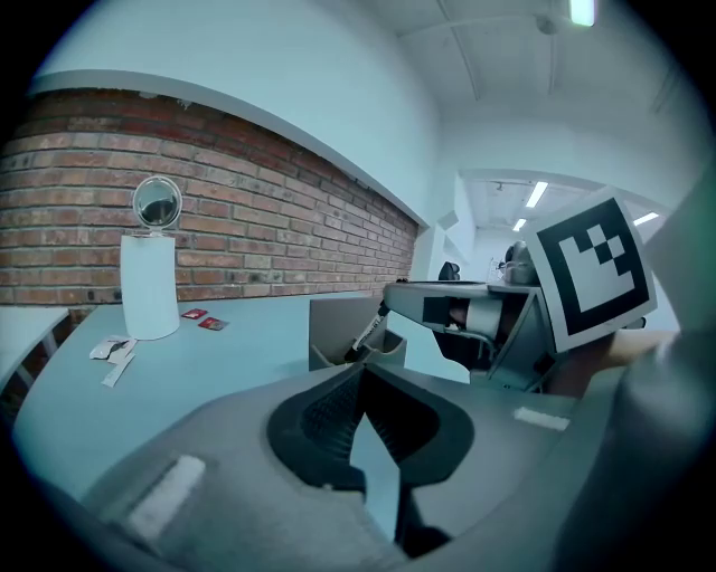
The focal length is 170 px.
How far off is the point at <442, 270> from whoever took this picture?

Looks like 2.310 meters.

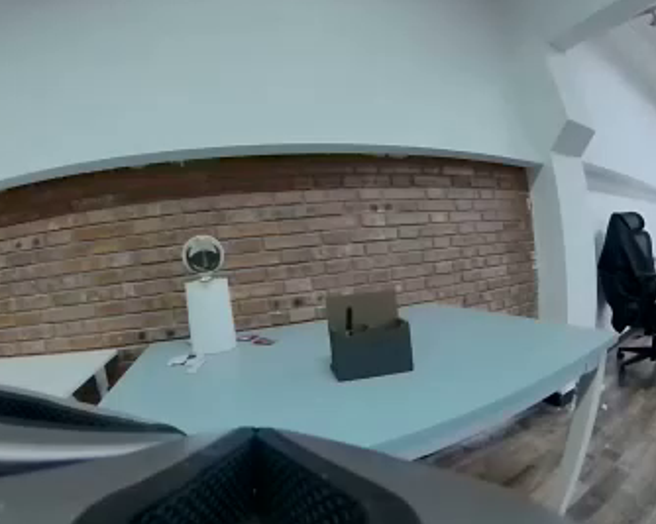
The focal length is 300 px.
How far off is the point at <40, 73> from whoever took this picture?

Looks like 0.659 meters.

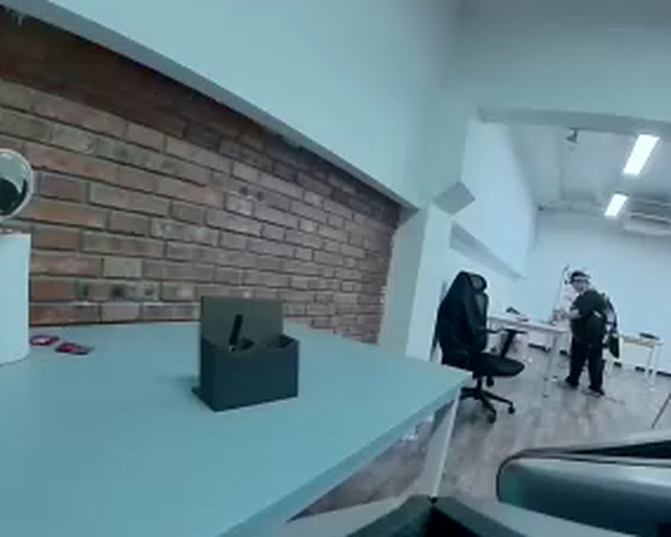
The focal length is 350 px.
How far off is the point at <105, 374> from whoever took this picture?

Looks like 0.563 meters.

